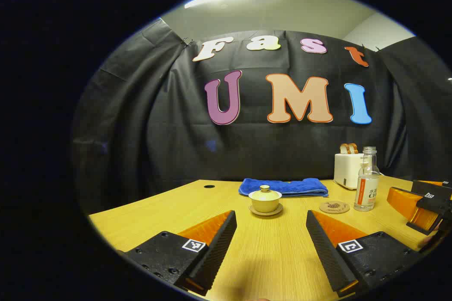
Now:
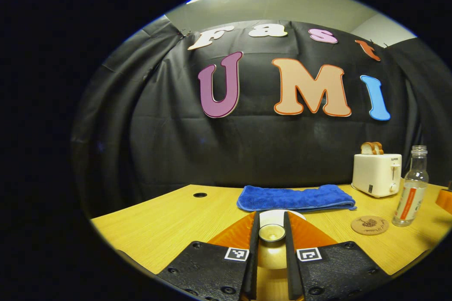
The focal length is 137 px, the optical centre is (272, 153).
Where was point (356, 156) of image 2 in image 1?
[336, 155]
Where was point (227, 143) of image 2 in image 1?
[230, 145]
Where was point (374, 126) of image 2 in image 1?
[355, 129]
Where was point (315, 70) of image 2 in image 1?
[302, 83]
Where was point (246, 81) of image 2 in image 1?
[245, 94]
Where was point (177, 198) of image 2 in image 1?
[188, 190]
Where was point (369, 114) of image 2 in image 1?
[350, 119]
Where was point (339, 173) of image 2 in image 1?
[323, 169]
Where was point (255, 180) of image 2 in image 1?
[254, 175]
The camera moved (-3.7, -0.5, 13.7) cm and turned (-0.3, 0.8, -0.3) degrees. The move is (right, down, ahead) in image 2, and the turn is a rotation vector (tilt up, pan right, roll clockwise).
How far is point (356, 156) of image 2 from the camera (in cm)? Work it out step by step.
Match in image 1: (336, 155)
Lens distortion: too large to triangulate
Depth ≈ 48.8 cm
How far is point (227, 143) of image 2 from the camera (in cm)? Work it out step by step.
Match in image 1: (230, 145)
Lens distortion: small
With the camera's turn undone = (230, 145) rotated by (0.3, -0.8, 0.3) degrees = (228, 144)
Disparity in x = 228 - 227 = 1 px, too small to triangulate
Depth ≈ 54.7 cm
